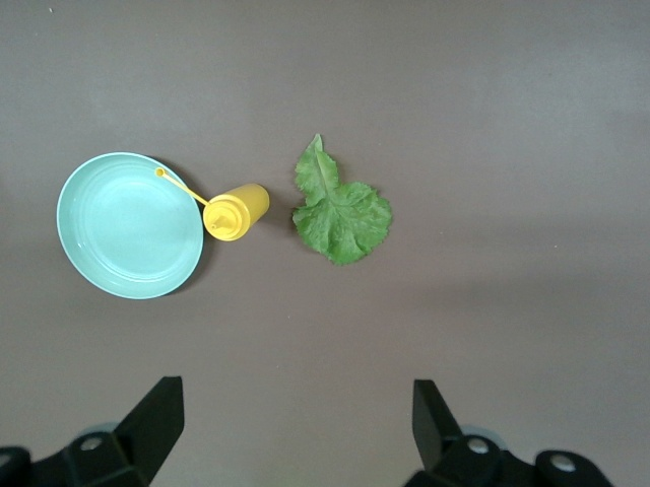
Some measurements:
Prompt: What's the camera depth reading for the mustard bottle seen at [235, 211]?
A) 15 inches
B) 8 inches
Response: A) 15 inches

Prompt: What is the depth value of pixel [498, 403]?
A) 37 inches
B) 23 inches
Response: B) 23 inches

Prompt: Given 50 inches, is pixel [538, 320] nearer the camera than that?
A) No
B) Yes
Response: B) Yes

